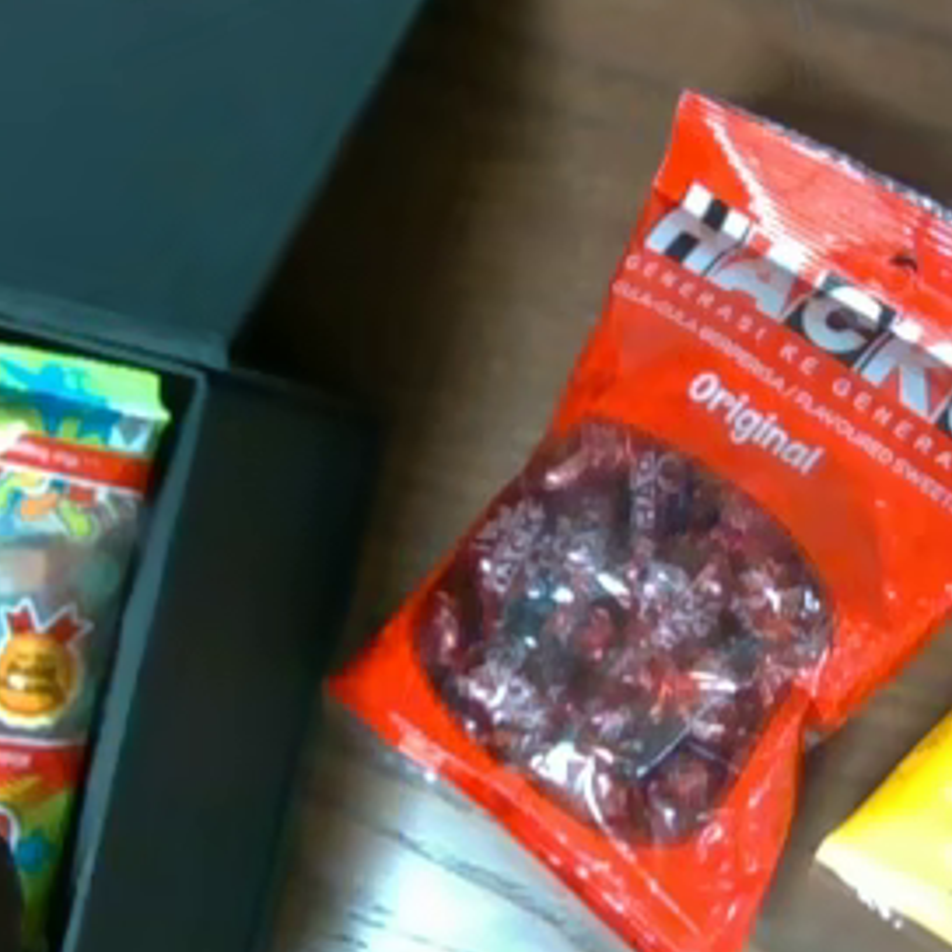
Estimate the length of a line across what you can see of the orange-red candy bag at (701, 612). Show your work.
Physical span: about 15.9 cm
Opposite edges: (550, 865), (942, 211)
Span in the image = sqrt((942 - 550)^2 + (865 - 211)^2) = 762 px
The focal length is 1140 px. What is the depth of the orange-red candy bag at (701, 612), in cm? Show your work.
Distance = focal length * physical span / span in the image = 1140 * 15.9 / 762 = 23.8 cm
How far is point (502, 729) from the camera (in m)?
0.245
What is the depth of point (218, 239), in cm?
21.7
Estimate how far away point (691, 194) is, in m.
0.254
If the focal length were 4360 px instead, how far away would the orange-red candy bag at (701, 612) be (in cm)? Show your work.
Distance = focal length * physical span / span in the image = 4360 * 15.9 / 762 = 91.0 cm
